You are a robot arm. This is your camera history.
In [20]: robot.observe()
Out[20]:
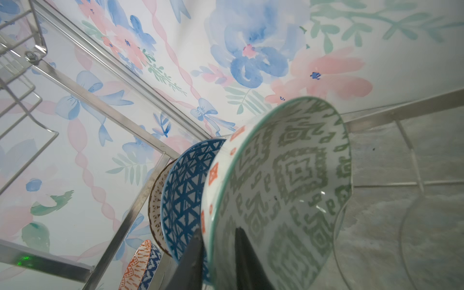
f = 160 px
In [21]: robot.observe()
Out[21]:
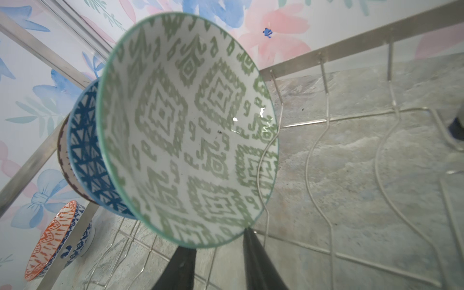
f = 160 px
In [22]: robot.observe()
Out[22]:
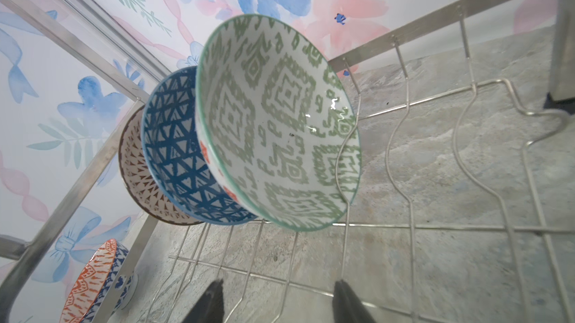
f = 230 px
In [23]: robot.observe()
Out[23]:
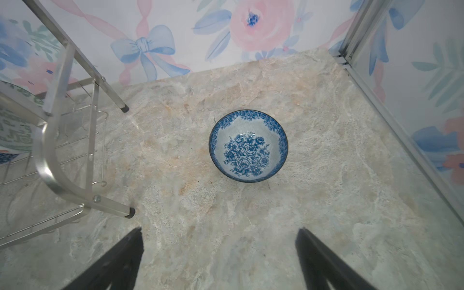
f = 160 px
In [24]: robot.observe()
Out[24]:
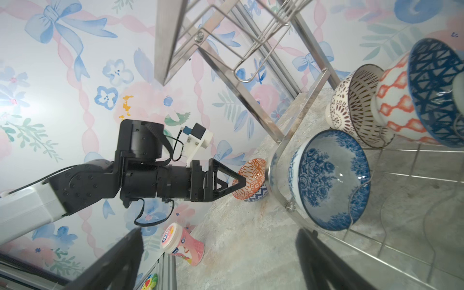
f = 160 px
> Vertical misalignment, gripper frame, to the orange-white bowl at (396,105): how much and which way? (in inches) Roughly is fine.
About 2 inches up.
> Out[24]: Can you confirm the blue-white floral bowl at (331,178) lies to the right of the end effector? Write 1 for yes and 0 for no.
1
